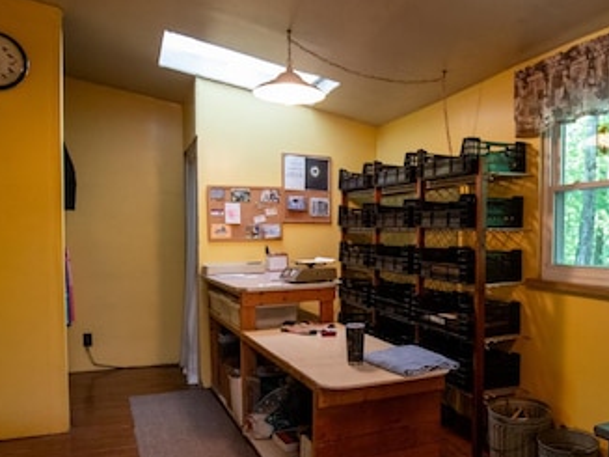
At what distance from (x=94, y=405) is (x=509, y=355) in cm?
307

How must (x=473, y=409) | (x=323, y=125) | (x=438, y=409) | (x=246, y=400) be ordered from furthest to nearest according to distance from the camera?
(x=323, y=125) > (x=246, y=400) > (x=473, y=409) > (x=438, y=409)

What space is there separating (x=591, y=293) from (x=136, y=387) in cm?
372

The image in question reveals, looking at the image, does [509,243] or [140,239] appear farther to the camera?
[140,239]

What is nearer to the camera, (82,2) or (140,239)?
(82,2)

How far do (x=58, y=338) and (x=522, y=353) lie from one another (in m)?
2.88

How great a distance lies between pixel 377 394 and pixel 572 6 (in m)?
1.85

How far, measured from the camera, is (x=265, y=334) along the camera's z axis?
3.00 metres

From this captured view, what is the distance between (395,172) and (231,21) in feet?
4.48

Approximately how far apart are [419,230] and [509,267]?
696 mm

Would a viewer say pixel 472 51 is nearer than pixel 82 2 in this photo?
Yes

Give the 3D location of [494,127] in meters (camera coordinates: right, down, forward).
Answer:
(1.19, -0.62, 3.17)

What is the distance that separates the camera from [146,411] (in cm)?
396

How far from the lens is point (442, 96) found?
3671 mm

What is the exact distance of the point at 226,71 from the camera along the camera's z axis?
436 cm

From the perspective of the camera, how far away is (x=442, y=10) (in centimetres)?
251

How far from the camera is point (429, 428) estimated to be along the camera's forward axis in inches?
88.0

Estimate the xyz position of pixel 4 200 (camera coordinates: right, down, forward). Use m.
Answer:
(-1.74, -0.14, 3.58)

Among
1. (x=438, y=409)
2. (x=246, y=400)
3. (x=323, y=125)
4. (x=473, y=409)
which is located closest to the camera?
(x=438, y=409)

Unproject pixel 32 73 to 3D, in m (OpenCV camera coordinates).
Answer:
(-1.58, -0.91, 3.64)

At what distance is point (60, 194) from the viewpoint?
3.67 meters

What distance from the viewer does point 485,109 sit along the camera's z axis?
10.7ft

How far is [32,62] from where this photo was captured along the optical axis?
3643 millimetres
